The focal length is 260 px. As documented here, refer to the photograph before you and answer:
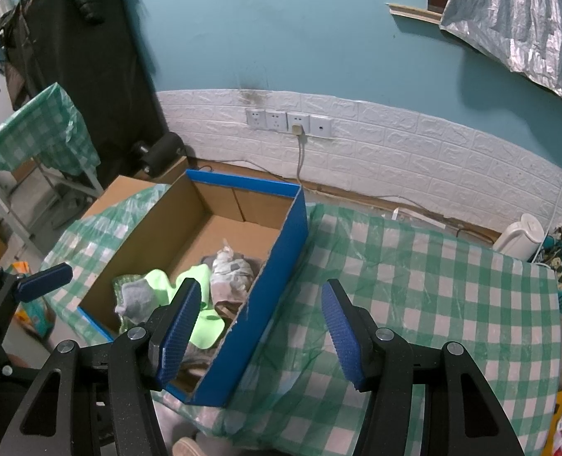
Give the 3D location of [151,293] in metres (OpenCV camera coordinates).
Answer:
(-0.171, 0.089, 0.303)

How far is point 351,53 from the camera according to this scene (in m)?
0.594

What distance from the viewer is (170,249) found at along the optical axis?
435 mm

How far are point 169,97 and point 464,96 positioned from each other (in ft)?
3.798

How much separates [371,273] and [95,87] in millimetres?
1095

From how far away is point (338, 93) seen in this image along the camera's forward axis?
71.2 cm

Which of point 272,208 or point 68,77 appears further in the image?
point 68,77

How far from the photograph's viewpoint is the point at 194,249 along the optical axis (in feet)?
1.486

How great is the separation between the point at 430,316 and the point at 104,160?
1.192 m

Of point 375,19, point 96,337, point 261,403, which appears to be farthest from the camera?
point 375,19

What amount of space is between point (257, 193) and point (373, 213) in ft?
2.238

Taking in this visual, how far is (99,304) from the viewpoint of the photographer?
0.302 meters

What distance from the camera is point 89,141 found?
66.3 cm

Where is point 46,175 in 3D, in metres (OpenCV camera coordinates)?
(-1.460, -0.324, 1.071)

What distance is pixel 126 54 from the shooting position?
74.3 cm

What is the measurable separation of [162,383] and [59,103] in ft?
2.797

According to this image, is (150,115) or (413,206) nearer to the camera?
(413,206)

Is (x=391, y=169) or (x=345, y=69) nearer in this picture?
(x=345, y=69)

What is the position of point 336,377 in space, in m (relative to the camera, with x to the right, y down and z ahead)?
(0.078, 0.202, 0.300)

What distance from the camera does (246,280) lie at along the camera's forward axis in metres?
0.327

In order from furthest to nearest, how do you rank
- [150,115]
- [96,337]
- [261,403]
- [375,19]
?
[150,115], [375,19], [96,337], [261,403]

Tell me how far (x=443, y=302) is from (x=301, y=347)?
248 mm

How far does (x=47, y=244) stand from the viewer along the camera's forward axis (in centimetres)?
98.6
